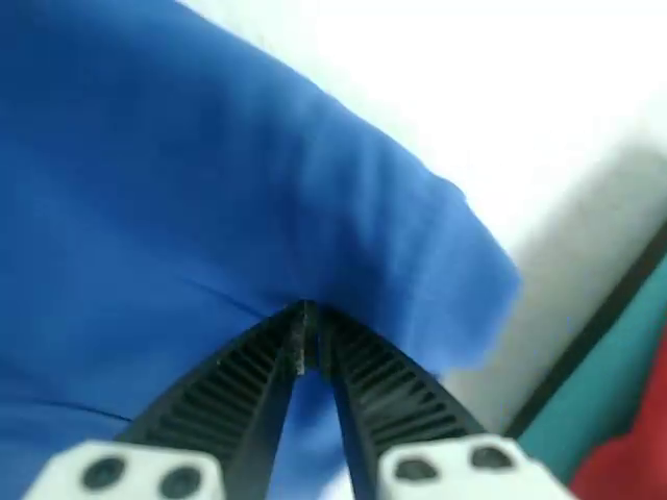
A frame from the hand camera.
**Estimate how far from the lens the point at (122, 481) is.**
6.8 cm.

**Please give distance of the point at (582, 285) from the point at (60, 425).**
Around 17.0 cm.

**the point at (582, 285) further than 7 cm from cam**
Yes.

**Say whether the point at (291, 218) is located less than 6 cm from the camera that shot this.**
No.

